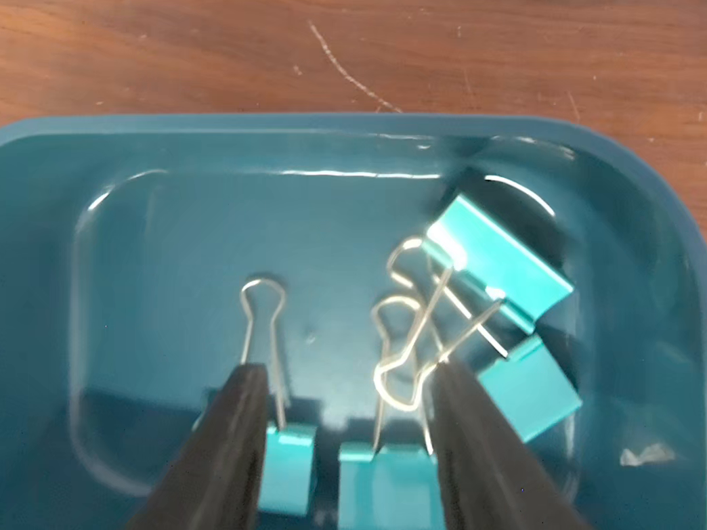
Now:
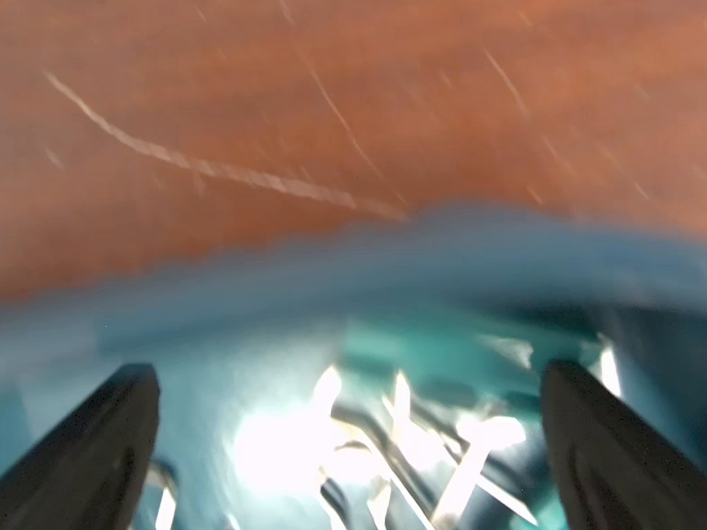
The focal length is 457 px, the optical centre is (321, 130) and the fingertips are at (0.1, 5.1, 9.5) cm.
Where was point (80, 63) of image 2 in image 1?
[332, 22]
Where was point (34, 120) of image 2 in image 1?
[293, 44]
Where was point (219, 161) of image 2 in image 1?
[394, 103]
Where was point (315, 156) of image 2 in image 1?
[449, 112]
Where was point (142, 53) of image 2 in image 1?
[369, 27]
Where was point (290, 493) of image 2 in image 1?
[354, 312]
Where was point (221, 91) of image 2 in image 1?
[408, 62]
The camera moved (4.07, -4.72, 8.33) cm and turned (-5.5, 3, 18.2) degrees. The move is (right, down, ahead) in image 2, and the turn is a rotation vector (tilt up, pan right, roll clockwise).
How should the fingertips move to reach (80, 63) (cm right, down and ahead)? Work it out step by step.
Match in image 1: (332, 22)
Lens distortion: small
Corrected for the turn = (332, 22) rotated by (5.5, -3, -18.2) degrees = (266, -19)
Parallax in x = 266 − 80 = 186 px
Pixels from centre = 266 − 321 = -55 px
Depth = (focal length × move right − pixels from centre × move ahead) ÷ parallax = (457 × 4.07 − (-55) × 8.33) ÷ 186 = (1859.99 − (-458.15)) ÷ 186 = 2318.14 ÷ 186 = 12.5 cm
Right of the camera = (x − centre x) × depth ÷ focal length = (80 − 321) × 12.5 ÷ 457 = -6.6 cm
Down from the camera = (y − centre y) × depth ÷ focal length = (63 − 130) × 12.5 ÷ 457 = -1.8 cm
From the fingertips = (right, down, depth) − fingertips = (-6.6, -1.8, 12.5) − (0.1, 5.1, 9.5) = (-6.7, -6.9, 3.0) cm
Between the fingers? no
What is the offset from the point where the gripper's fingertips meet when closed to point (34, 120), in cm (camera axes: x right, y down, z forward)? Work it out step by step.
Match in image 1: (293, 44)
Lens distortion: small
Corrected for the turn = (293, 44) rotated by (5.5, -3, -18.2) degrees = (235, 15)
Parallax in x = 235 − 34 = 201 px
Pixels from centre = 235 − 321 = -86 px
Depth = (focal length × move right − pixels from centre × move ahead) ÷ parallax = (457 × 4.07 − (-86) × 8.33) ÷ 201 = (1859.99 − (-716.38)) ÷ 201 = 2576.37 ÷ 201 = 12.8 cm
Right of the camera = (x − centre x) × depth ÷ focal length = (34 − 321) × 12.8 ÷ 457 = -8.0 cm
Down from the camera = (y − centre y) × depth ÷ focal length = (120 − 130) × 12.8 ÷ 457 = -0.3 cm
From the fingertips = (right, down, depth) − fingertips = (-8.0, -0.3, 12.8) − (0.1, 5.1, 9.5) = (-8.1, -5.4, 3.3) cm
Between the fingers? no
